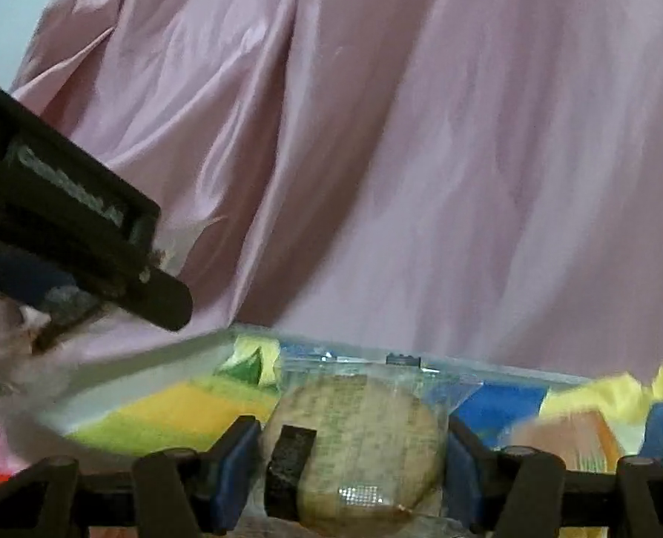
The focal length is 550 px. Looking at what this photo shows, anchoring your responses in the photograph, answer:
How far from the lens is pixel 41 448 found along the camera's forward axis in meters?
0.25

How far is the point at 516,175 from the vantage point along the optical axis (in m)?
0.46

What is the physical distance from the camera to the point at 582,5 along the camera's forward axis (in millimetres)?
403

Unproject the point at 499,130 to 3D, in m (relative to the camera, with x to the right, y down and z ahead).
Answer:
(0.153, -0.128, 0.478)

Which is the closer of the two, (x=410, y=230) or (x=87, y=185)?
(x=87, y=185)

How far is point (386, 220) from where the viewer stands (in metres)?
0.53

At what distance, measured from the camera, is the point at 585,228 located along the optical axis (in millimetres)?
427

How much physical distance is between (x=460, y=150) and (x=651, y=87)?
7.50 inches

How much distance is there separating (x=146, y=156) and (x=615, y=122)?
0.38m

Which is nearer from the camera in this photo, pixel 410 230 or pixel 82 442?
pixel 82 442

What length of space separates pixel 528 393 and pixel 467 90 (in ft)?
0.97

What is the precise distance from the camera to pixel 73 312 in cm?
16.7

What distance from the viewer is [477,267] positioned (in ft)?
1.59

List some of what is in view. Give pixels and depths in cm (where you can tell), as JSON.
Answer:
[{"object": "round biscuit", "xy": [363, 441], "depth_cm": 12.8}, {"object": "pink curtain", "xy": [489, 78], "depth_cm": 49.0}, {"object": "tray", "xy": [118, 382], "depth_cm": 35.8}, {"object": "yellow packet", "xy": [607, 396]}]

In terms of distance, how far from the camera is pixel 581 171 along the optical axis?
422 millimetres

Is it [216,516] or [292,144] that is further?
[292,144]

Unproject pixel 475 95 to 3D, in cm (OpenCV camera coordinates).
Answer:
(13.7, -16.8, 49.8)

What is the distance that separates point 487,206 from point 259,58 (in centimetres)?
24.2
